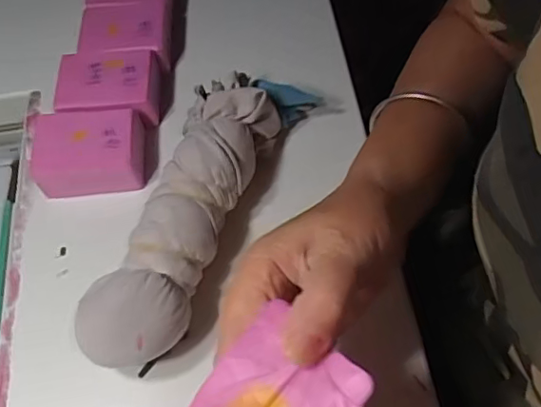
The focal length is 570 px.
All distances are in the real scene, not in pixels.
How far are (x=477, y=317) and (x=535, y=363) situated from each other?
0.074 m

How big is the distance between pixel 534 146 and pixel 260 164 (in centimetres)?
19.4

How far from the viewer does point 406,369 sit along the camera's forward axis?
1.112 feet

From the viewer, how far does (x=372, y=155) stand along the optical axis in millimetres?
317

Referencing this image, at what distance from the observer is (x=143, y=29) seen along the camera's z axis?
452mm

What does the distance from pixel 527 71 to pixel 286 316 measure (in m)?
0.170

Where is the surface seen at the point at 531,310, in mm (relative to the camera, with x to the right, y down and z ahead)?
(126, 52, 276)

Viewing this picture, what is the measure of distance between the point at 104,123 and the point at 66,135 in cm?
2.7

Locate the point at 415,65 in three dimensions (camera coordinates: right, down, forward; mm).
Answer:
(96, -91, 375)

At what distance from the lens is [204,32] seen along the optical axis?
787mm

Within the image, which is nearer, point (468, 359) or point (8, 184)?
point (468, 359)

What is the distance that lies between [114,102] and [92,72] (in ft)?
0.115

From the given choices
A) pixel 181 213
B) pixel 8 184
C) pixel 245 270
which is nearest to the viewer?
pixel 245 270

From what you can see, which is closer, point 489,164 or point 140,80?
point 489,164

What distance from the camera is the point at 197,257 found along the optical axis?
1.125 ft

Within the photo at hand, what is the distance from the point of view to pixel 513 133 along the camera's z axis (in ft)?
0.932

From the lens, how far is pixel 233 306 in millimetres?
247

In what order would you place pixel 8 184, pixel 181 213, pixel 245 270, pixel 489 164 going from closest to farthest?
pixel 245 270
pixel 489 164
pixel 181 213
pixel 8 184

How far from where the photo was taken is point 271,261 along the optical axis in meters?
0.252

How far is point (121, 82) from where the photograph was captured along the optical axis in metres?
0.423

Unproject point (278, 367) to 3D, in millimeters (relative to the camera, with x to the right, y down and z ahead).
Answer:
(3, 65, 226)

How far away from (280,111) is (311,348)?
22.8 cm

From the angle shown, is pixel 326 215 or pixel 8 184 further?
pixel 8 184
